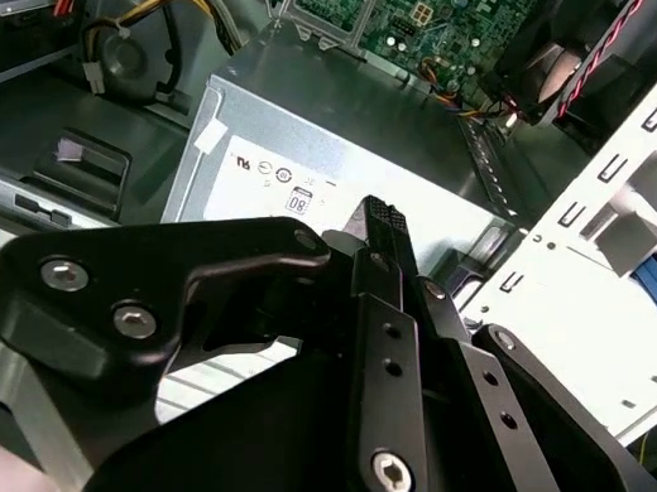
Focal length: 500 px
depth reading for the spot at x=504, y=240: 8.4 inches
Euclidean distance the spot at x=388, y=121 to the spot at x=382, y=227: 4.4 inches
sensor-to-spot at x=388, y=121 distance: 9.6 inches
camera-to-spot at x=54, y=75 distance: 13.1 inches
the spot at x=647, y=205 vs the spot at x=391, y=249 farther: The spot at x=647, y=205
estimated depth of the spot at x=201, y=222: 4.0 inches
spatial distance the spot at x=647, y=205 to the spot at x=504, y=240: 8.7 inches
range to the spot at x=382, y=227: 5.7 inches
